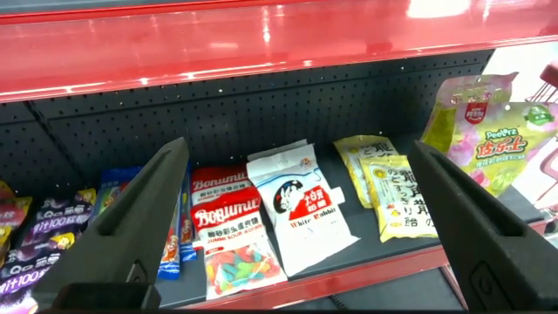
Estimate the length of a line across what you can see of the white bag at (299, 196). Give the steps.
Actual size ≈ 21.4 cm
Edge pixels: (282, 151), (324, 259)
Size in the image = √((324 − 282)² + (259 − 151)²) = 116 px
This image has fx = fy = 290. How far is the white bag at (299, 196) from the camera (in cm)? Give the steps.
Distance = focal length × actual size ÷ size in the image = 290 × 21.4 ÷ 116 = 53.5 cm
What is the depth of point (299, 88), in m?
0.58
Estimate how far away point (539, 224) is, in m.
0.53
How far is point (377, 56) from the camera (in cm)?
17.4
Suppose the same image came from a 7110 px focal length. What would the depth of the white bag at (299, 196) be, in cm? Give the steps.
Distance = focal length × actual size ÷ size in the image = 7110 × 21.4 ÷ 116 = 1311.7 cm
